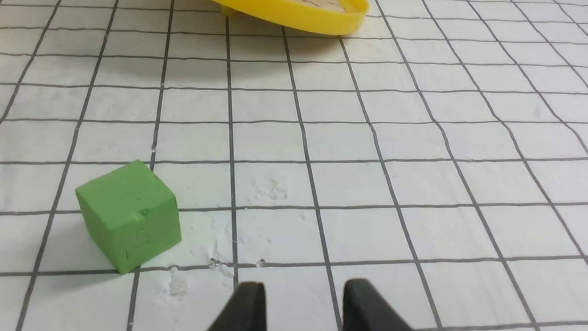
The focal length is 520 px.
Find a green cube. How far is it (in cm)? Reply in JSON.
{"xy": [128, 205], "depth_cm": 23.8}
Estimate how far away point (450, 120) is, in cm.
36.5
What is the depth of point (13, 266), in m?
0.251
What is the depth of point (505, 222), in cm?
29.7
